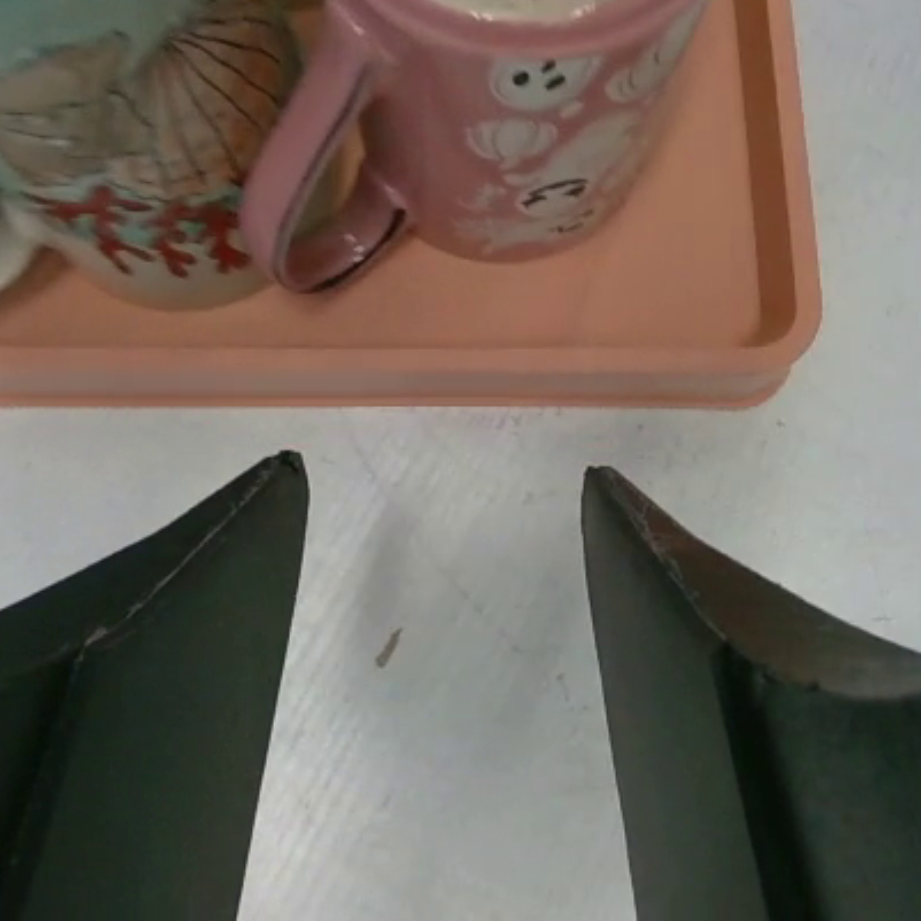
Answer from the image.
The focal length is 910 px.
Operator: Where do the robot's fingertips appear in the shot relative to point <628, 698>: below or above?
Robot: above
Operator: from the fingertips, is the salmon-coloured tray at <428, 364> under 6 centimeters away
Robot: no
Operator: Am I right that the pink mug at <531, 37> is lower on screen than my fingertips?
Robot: no
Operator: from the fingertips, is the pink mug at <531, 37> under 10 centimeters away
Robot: yes
